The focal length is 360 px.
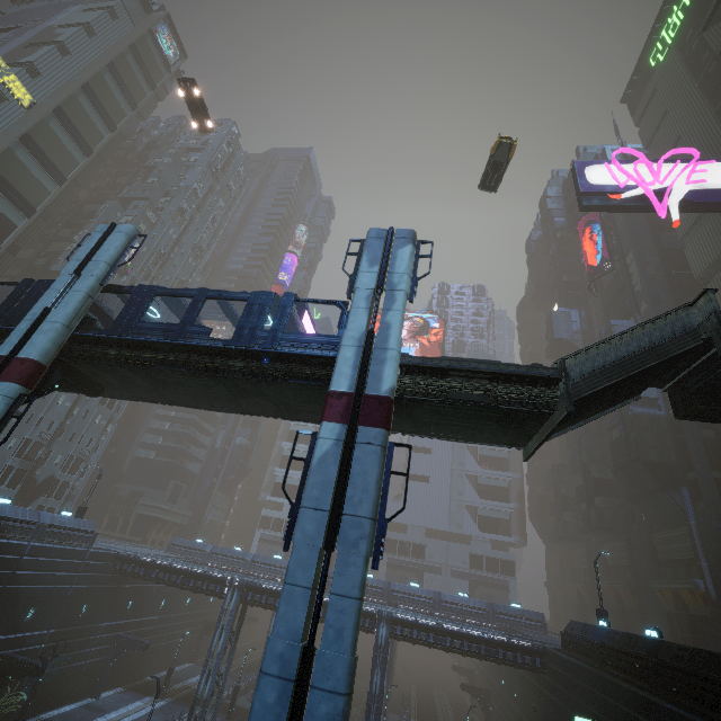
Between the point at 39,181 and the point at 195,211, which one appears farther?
the point at 195,211

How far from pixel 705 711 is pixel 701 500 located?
27480 millimetres

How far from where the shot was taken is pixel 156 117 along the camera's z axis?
74.0 m

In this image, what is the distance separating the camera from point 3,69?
41312 mm

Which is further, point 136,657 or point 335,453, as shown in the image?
point 136,657

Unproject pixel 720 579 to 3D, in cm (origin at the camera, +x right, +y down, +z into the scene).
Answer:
(3072, 1870, 3077)

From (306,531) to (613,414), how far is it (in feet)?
156

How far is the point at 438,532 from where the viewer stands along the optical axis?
7169 centimetres

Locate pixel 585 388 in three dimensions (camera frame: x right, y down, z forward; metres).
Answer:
(7.83, 0.96, 12.55)

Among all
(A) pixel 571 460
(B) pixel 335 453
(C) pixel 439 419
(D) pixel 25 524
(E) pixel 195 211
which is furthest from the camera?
(E) pixel 195 211

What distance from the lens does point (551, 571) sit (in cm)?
6888

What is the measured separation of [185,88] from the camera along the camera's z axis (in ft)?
105

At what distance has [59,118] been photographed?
42500 millimetres

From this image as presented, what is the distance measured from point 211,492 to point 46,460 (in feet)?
108

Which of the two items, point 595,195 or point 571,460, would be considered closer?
point 595,195

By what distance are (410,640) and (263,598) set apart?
13.1 meters

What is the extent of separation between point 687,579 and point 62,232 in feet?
283

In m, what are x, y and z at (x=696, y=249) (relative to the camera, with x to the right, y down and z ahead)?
(34.86, -11.50, 37.38)

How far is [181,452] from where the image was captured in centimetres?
6662

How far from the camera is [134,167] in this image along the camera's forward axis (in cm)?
6738

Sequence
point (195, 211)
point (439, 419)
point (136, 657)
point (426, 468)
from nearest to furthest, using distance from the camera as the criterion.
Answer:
point (439, 419)
point (136, 657)
point (195, 211)
point (426, 468)

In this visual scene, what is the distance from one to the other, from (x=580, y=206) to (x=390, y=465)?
3457 centimetres

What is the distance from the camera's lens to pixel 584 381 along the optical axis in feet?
41.6
